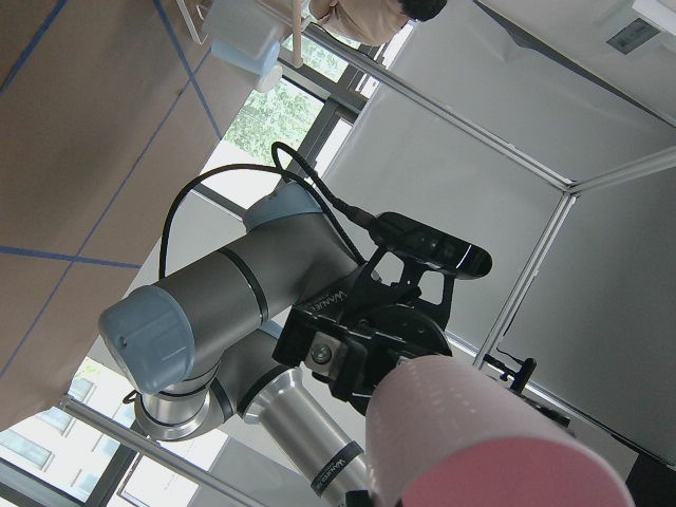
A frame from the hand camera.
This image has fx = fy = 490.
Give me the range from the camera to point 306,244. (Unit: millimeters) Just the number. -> 458
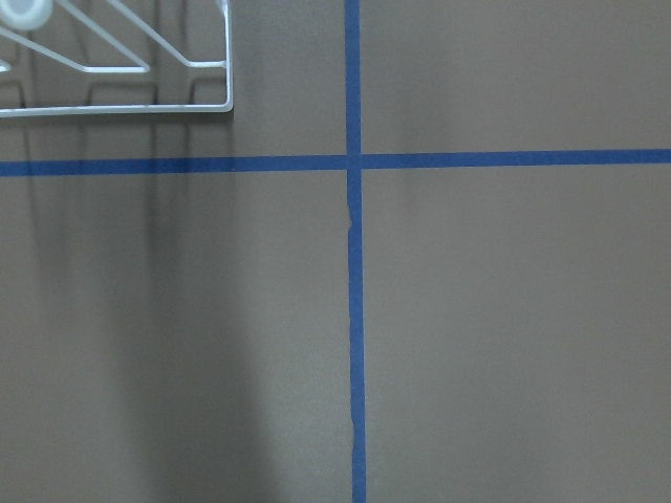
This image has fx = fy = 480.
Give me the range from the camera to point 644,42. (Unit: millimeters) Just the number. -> 334
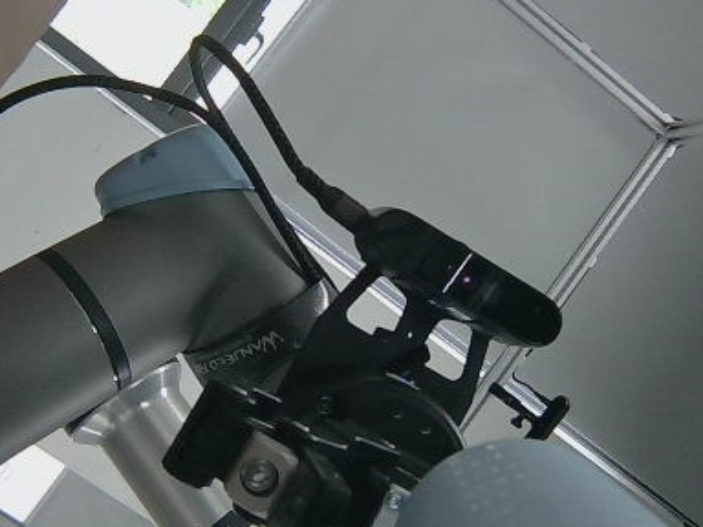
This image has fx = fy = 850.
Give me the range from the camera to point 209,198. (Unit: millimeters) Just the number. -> 457
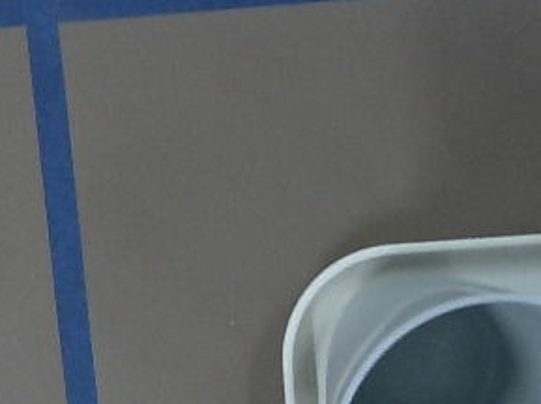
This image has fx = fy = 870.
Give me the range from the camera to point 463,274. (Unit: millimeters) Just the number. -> 279
